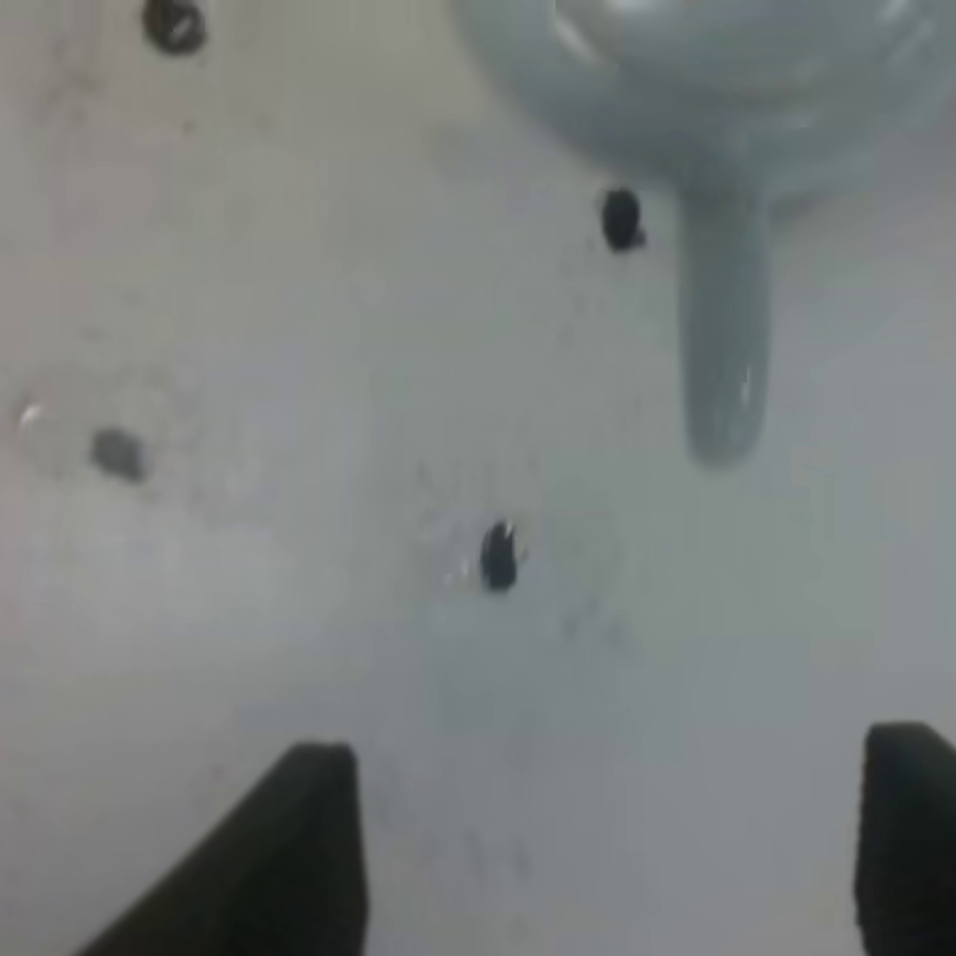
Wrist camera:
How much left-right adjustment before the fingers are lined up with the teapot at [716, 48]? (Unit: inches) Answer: 1.0in to the right.
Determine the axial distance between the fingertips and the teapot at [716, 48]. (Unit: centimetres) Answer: 11.0cm.
